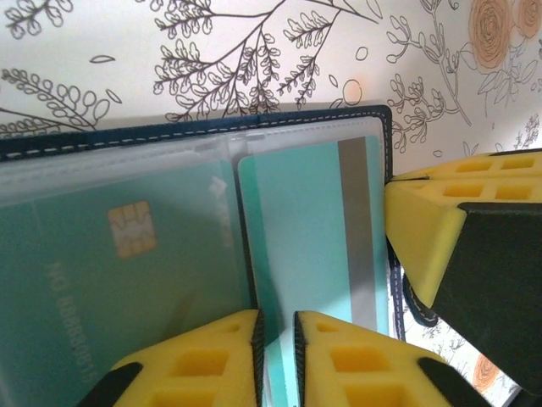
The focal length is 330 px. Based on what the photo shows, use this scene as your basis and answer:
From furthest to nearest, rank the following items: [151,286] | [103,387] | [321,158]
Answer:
[321,158] → [151,286] → [103,387]

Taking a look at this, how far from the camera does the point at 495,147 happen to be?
17.5 centimetres

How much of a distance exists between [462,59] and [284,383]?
0.500 feet

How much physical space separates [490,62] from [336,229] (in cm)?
12.7

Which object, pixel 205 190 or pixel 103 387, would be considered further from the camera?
pixel 205 190

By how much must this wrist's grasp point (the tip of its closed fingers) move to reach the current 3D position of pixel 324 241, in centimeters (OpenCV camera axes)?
(1.4, -2.3, 1.1)

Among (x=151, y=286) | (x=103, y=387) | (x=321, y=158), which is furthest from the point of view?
(x=321, y=158)

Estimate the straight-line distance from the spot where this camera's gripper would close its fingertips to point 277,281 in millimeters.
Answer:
12

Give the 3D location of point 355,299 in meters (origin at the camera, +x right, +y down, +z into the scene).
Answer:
(0.029, 0.034, 0.117)

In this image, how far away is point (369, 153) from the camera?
114 millimetres

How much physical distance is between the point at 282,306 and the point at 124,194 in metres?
0.055

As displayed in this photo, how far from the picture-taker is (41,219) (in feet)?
0.212

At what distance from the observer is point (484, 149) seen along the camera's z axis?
16.9 cm

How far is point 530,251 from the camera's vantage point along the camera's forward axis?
0.248 feet

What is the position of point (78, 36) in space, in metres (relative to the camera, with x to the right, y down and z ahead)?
(-0.042, -0.036, 0.070)

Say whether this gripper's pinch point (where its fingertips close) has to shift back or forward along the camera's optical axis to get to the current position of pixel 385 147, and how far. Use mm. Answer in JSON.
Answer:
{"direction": "forward", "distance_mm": 30}

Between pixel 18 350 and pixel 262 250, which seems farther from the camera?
pixel 262 250

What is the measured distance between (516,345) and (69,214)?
113 millimetres

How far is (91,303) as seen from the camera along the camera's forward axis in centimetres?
7.2

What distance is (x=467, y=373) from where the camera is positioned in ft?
0.653

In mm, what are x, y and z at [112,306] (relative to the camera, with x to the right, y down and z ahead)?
(-36, 23, 74)

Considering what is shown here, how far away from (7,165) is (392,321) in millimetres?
144

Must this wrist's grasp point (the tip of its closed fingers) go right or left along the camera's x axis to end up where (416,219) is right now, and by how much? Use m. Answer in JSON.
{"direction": "right", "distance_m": 0.042}

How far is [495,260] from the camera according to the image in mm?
82

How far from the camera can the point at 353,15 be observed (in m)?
0.109

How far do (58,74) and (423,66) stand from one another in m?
0.127
